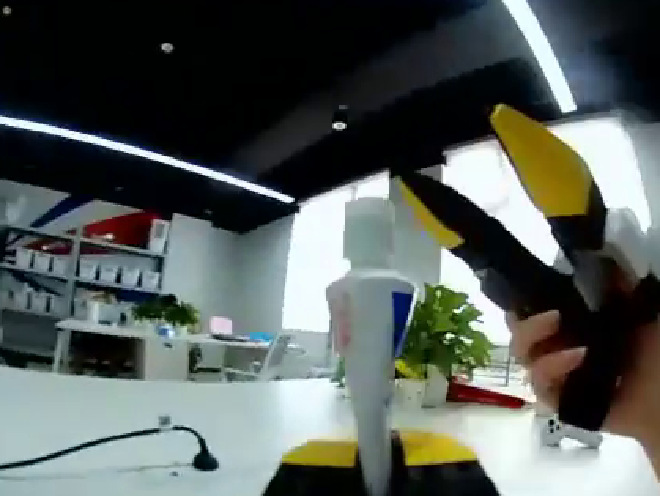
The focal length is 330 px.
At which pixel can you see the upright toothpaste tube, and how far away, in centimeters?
[372, 337], 8.0 centimeters

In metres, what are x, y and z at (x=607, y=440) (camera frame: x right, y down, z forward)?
(0.545, 0.366, 0.398)

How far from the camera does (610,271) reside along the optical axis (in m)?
0.111

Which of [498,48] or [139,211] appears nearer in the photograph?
[498,48]

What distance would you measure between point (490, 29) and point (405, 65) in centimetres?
71.7

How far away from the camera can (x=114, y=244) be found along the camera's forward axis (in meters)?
4.142

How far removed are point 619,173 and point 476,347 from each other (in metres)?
2.033

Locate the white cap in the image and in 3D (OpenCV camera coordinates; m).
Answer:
(367, 230), at (0.010, -0.005, 0.088)

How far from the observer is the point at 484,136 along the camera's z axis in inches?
103.92

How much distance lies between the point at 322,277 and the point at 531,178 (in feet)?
12.473

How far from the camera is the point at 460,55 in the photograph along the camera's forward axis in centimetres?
199.4

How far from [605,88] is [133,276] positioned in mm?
5838

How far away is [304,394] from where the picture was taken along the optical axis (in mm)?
938

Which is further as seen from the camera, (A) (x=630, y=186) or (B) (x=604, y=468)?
(A) (x=630, y=186)

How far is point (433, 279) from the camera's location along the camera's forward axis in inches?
107.20

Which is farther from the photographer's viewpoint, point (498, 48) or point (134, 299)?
point (134, 299)

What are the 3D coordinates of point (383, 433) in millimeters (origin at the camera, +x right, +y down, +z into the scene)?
(14, 50, 78)

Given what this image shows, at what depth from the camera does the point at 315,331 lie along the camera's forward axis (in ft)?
12.297

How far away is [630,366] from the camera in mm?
113
